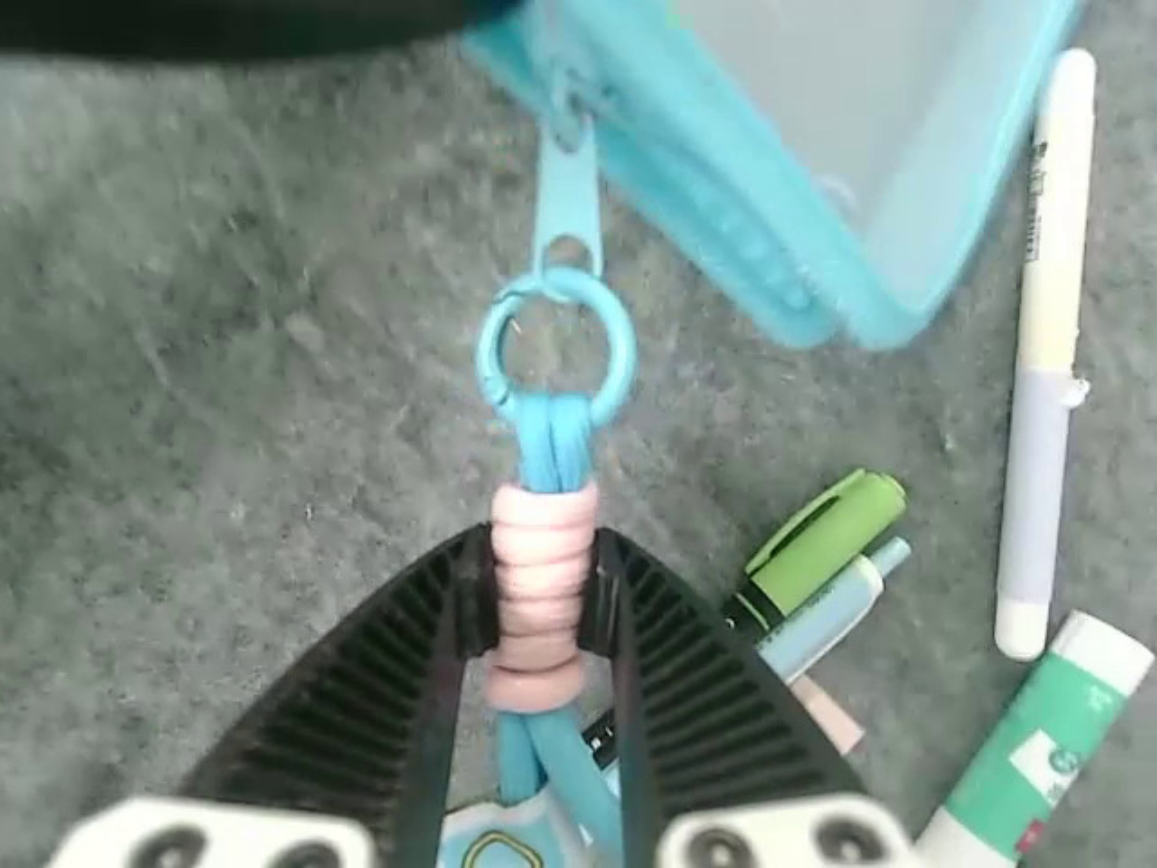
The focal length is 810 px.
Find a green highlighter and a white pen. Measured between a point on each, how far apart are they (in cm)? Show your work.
Green highlighter: pixel (818, 539), depth ≈ 18.5 cm
White pen: pixel (1044, 346), depth ≈ 18.7 cm
Offset in the image plane ≈ 6.8 cm
Depth offset = 18.7 − 18.5 = 0.2 cm
Total distance = √(offset in the image plane² + depth offset²) = √(6.8² + 0.2²) = 6.8 cm
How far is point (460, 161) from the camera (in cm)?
17.4
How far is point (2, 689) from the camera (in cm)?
17.8
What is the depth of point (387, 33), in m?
0.169
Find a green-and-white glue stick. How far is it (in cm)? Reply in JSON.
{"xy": [1034, 756], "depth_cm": 19.1}
